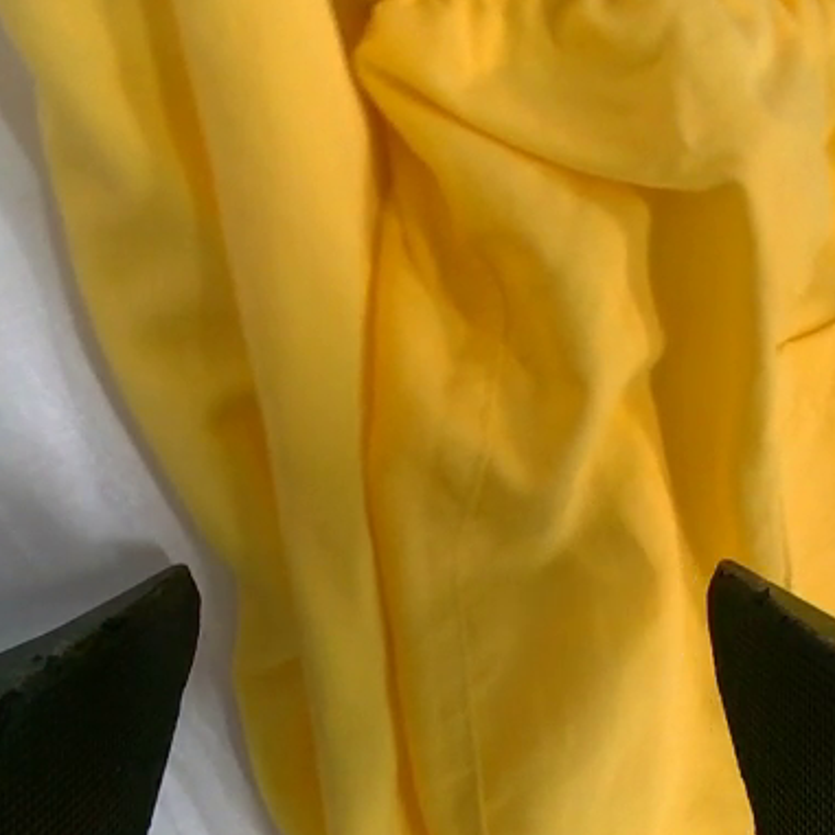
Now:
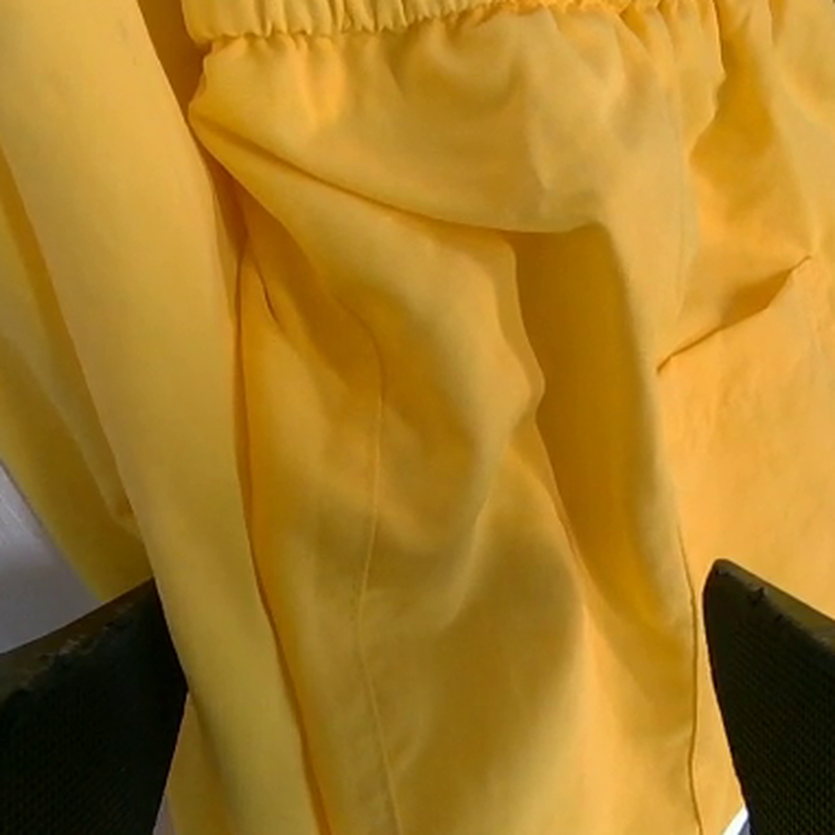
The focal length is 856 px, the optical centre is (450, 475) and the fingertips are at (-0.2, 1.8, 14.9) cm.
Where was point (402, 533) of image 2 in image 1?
[509, 471]
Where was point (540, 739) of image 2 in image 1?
[619, 689]
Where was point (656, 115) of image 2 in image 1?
[801, 88]
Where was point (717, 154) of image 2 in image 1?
out of view
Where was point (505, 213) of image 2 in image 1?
[645, 168]
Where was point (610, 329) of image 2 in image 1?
[731, 298]
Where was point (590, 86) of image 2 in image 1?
[740, 52]
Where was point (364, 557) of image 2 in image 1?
[471, 490]
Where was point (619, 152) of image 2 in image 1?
[762, 118]
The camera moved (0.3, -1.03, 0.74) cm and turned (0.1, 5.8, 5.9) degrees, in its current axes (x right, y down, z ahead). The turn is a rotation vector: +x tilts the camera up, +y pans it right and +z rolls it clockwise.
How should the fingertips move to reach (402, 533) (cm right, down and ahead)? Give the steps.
Match in image 1: (509, 471)
Lens distortion: small
Without the rotation = (509, 471) rotated by (-0.1, -5.8, -5.9) degrees = (422, 471)
Shift in y = 471 - 533 = -62 px
Pixels from centre = 471 - 475 = -4 px
Depth = (focal length * move down - pixels from centre * move ahead) / shift = (856 * (-1.03) - (-4) * 0.74) / (-62) = (-881.68 - (-2.96)) / (-62) = -878.72 / (-62) = 14.2 cm
Right of the camera = (x - centre x) * depth / focal length = (402 - 450) * 14.2 / 856 = -0.8 cm
Down from the camera = (y - centre y) * depth / focal length = (533 - 475) * 14.2 / 856 = 1.0 cm
Offset = (right, down, depth) - fingertips = (-0.8, 1.0, 14.2) - (-0.2, 1.8, 14.9) = (-0.6, -0.8, -0.7) cm
Between the fingers? maybe
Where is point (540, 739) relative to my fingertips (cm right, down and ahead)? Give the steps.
Match in image 1: (619, 689)
Lens distortion: small
Without the rotation = (619, 689) rotated by (-0.1, -5.8, -5.9) degrees = (551, 673)
Shift in y = 673 - 739 = -66 px
Pixels from centre = 673 - 475 = 198 px
Depth = (focal length * move down - pixels from centre * move ahead) / shift = (856 * (-1.03) - 198 * 0.74) / (-66) = (-881.68 - 146.52) / (-66) = -1028.2 / (-66) = 15.6 cm
Right of the camera = (x - centre x) * depth / focal length = (540 - 450) * 15.6 / 856 = 1.6 cm
Down from the camera = (y - centre y) * depth / focal length = (739 - 475) * 15.6 / 856 = 4.8 cm
Offset = (right, down, depth) - fingertips = (1.6, 4.8, 15.6) - (-0.2, 1.8, 14.9) = (1.8, 3.0, 0.7) cm
Between the fingers? no
